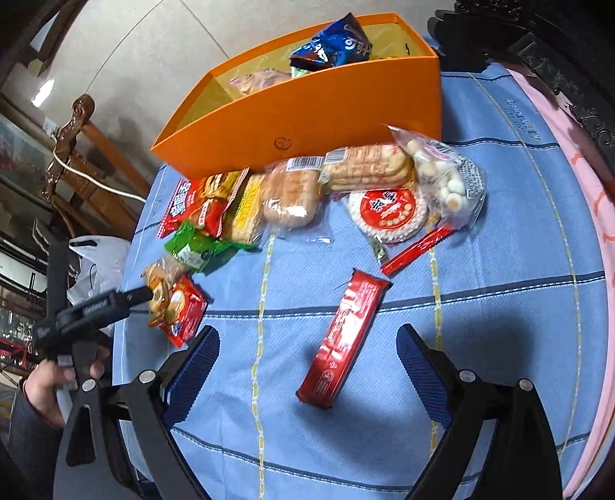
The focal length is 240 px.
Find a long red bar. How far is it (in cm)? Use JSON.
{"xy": [342, 339], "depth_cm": 17.3}
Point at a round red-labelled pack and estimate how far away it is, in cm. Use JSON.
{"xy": [389, 210], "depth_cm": 18.5}
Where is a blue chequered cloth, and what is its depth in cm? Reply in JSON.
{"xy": [499, 269], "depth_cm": 14.6}
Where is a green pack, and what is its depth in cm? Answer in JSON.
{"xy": [195, 250], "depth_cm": 22.2}
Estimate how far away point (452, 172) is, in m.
0.133
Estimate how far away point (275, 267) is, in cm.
22.7
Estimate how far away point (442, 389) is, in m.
0.063
